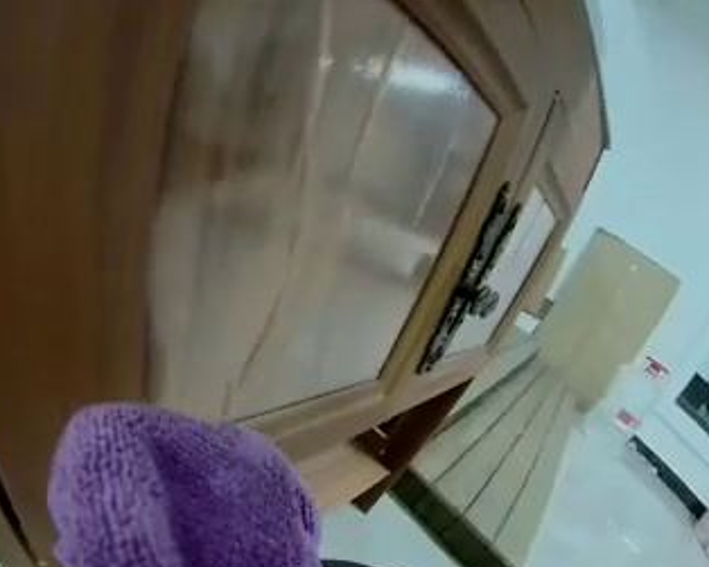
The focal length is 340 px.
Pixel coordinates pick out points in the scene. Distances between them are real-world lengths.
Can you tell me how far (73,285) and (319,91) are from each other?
88mm

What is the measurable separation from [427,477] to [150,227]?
0.74 meters

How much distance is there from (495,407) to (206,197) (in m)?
1.23

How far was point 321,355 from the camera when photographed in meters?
0.17

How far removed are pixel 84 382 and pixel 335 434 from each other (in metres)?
0.17

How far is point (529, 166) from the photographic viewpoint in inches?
9.37

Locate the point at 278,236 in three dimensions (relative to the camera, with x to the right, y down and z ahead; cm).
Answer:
(-2.5, -1.6, 11.6)

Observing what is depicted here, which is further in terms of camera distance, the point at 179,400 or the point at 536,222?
the point at 536,222

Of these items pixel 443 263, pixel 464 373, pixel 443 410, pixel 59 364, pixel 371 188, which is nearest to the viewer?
pixel 59 364

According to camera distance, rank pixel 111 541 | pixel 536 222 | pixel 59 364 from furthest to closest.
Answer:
pixel 536 222
pixel 59 364
pixel 111 541

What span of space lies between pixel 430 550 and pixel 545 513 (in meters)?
0.36

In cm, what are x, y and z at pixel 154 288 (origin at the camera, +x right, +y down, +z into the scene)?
(-5.5, -0.1, 8.6)

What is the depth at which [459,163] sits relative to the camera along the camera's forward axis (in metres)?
0.18

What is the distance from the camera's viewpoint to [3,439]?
5.6cm

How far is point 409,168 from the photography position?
0.510 feet

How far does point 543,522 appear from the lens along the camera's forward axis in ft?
2.26

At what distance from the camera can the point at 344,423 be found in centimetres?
21.4

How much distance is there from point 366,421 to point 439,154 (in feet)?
0.59

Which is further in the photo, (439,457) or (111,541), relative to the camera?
(439,457)

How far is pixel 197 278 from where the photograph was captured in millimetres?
97

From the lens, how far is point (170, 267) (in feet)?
0.29

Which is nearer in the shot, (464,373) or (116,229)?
(116,229)

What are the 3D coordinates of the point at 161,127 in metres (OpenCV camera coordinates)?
(-0.042, -0.039, 0.072)
